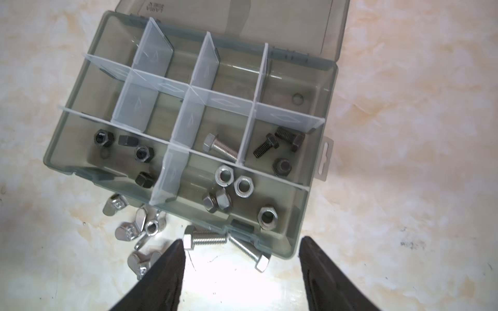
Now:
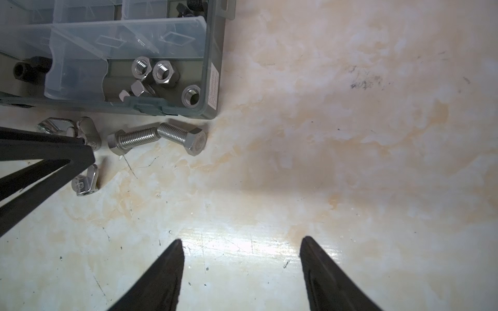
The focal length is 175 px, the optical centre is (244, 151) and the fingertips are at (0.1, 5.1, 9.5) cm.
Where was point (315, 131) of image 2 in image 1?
[366, 274]
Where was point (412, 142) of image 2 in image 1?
[445, 306]
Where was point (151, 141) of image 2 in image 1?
[219, 243]
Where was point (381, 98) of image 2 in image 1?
[424, 261]
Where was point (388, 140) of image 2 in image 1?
[426, 300]
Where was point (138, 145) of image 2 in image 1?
[206, 244]
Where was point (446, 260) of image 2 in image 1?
out of view
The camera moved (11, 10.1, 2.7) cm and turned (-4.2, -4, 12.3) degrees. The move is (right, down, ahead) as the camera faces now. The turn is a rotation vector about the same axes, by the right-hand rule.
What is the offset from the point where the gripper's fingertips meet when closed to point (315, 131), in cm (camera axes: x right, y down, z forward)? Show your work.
Same point in image 1: (366, 274)
Lens distortion: small, but non-square pixels can throw off triangulation
Depth ~ 17.2 cm
Right of the camera ~ 7.1 cm
Down from the camera ~ -1.8 cm
Offset = (right, down, depth) - fingertips = (7.1, -1.8, 17.2) - (0.1, 5.1, 9.5) = (7.0, -6.9, 7.7) cm
Would the fingertips close on that exact spot? no
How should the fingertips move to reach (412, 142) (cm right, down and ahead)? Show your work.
Same point in image 1: (445, 306)
Lens distortion: small, but non-square pixels can throw off triangulation
Depth ~ 15.7 cm
Right of the camera ~ 15.2 cm
Down from the camera ~ -0.7 cm
Offset = (right, down, depth) - fingertips = (15.2, -0.7, 15.7) - (0.1, 5.1, 9.5) = (15.1, -5.8, 6.2) cm
Would the fingertips close on that exact spot? no
